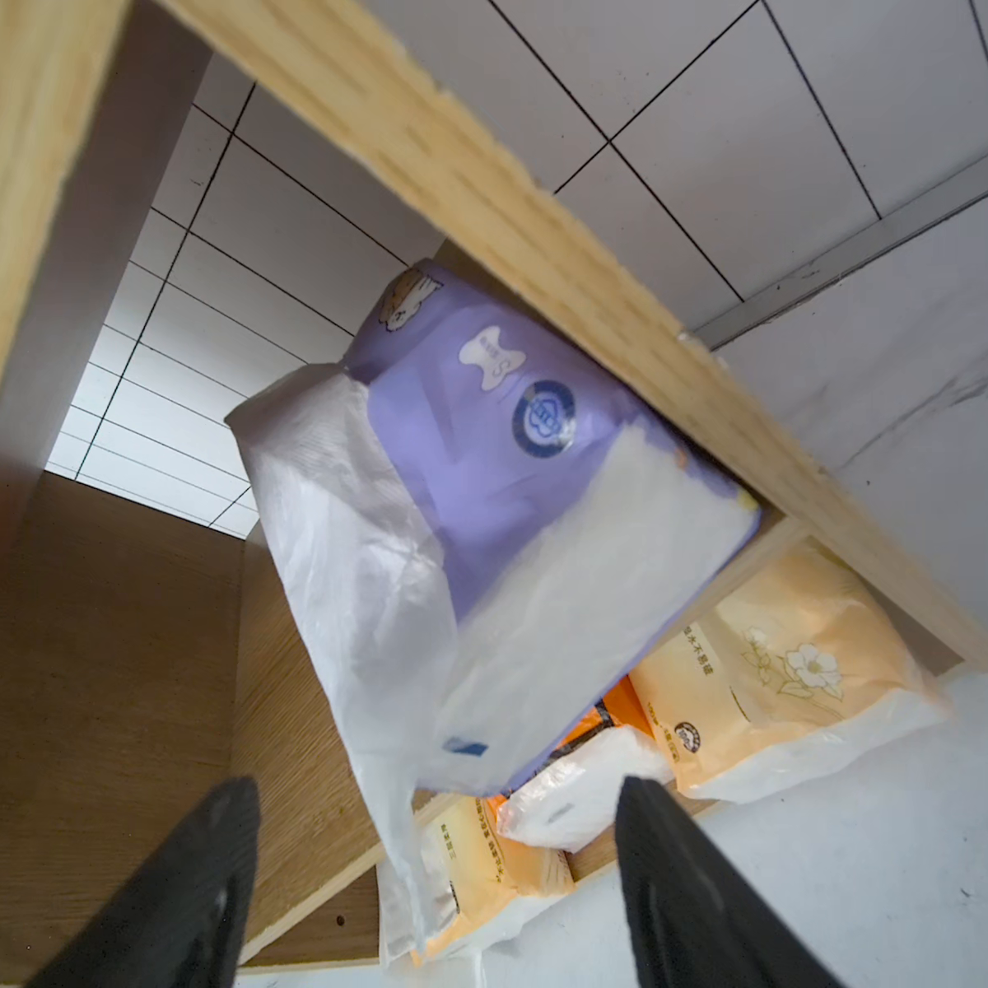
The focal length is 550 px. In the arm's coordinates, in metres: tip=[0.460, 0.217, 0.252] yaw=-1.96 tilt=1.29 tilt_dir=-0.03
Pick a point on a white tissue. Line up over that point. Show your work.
White tissue: pixel (352, 598)
Spot straight below the gripper: (910, 894)
Gap right in the image ≈ -0.013 m
Gap up in the image ≈ 0.038 m
Image right, in the arm's axes = (cos(yaw), sin(yaw)) = (cos(-1.96), sin(-1.96)) = (-0.379, -0.925)
Image up, in the arm's axes = (-sin(yaw), cos(yaw)) = (0.925, -0.379)
Move = gap right * image right + gap up * image up = -0.013 * (-0.379, -0.925) + 0.038 * (0.925, -0.379) = (0.040, -0.002) m
Target = tip + move = (0.460, 0.217) + (0.040, -0.002) = (0.500, 0.215) m
Distance to move = sqrt(0.040^2 + (-0.002)^2) = 0.040 m
Lined up to begin with (within 0.02 m)? 0.040 >= 0.02, so no
